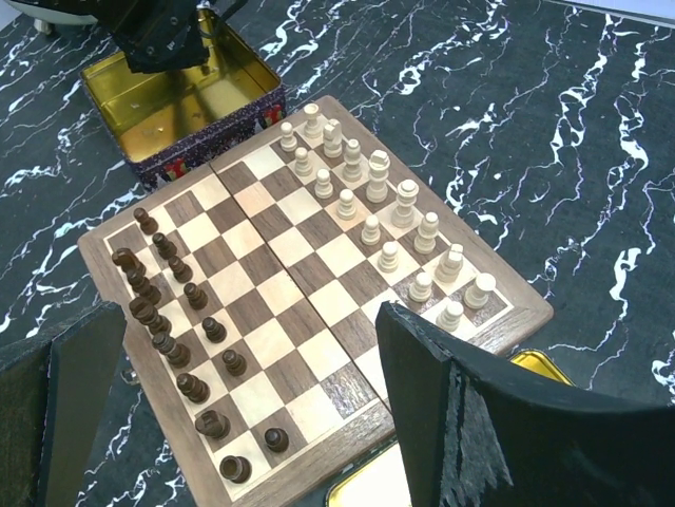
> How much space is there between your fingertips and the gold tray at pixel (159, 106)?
43.3 cm
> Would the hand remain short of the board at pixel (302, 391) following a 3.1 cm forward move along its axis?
Yes
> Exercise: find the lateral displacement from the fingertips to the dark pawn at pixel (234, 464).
1.5 cm left
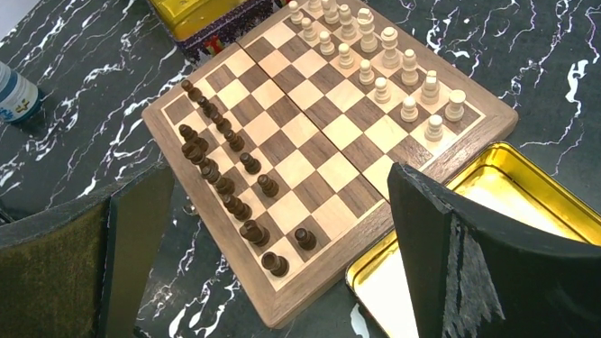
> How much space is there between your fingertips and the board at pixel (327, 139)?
23.7 cm
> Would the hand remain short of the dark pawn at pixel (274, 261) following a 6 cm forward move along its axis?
No
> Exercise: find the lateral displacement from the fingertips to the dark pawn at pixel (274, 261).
1.1 cm left
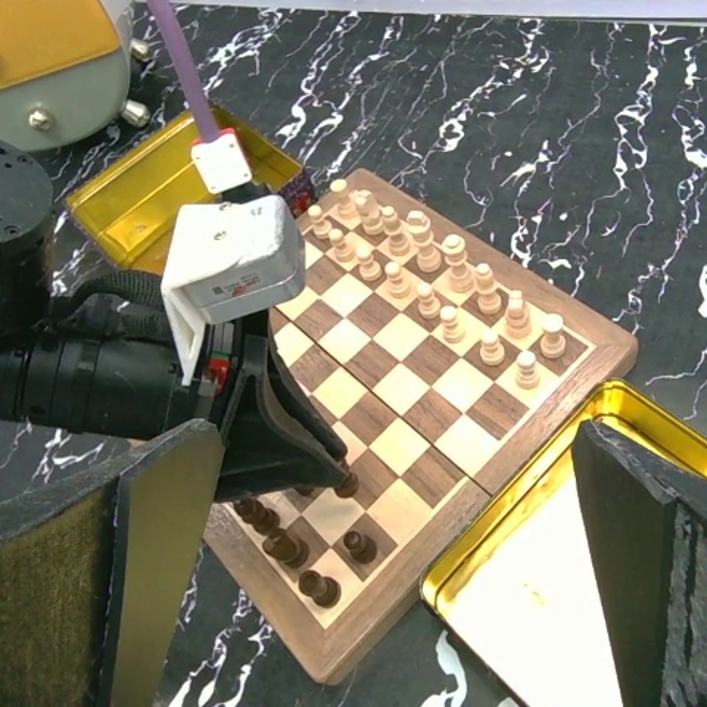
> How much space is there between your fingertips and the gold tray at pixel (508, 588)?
25.9 cm
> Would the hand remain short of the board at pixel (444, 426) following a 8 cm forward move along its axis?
Yes
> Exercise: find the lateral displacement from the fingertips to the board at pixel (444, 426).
2.2 cm right
